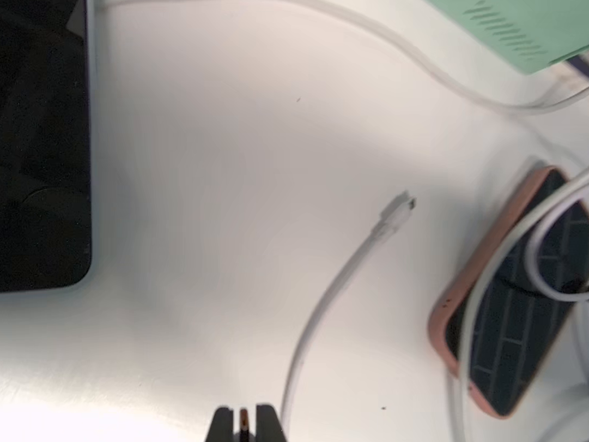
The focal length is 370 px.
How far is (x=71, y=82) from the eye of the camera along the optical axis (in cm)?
13.0

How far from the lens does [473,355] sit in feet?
0.712

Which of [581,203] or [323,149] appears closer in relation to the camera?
[323,149]

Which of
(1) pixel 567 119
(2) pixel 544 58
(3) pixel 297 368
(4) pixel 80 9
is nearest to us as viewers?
(4) pixel 80 9

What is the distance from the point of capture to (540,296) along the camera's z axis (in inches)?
9.57

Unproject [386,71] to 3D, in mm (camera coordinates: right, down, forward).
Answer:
(51, -81, 216)

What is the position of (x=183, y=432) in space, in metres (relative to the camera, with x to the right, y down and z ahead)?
(-0.049, 0.085, 0.157)

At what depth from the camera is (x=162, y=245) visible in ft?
0.508

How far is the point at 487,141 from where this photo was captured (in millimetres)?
249

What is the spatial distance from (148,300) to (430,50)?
0.211 metres

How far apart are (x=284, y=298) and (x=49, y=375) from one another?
0.103 meters

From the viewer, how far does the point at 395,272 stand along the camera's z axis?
210 millimetres

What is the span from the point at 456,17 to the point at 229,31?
153 mm

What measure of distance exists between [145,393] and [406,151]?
0.178 meters

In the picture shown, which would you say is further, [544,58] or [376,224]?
[544,58]

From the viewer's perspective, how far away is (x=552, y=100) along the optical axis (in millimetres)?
282

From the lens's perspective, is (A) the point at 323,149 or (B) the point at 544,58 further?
(B) the point at 544,58

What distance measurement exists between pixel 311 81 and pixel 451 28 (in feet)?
0.367

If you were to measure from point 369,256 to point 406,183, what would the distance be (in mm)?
47

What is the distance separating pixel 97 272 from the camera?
0.142m

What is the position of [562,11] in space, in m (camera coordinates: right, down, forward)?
(0.147, -0.111, 0.221)

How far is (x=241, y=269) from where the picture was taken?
171 millimetres

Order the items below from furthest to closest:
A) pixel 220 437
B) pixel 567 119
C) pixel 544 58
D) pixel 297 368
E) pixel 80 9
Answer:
pixel 567 119 > pixel 544 58 > pixel 297 368 > pixel 80 9 > pixel 220 437
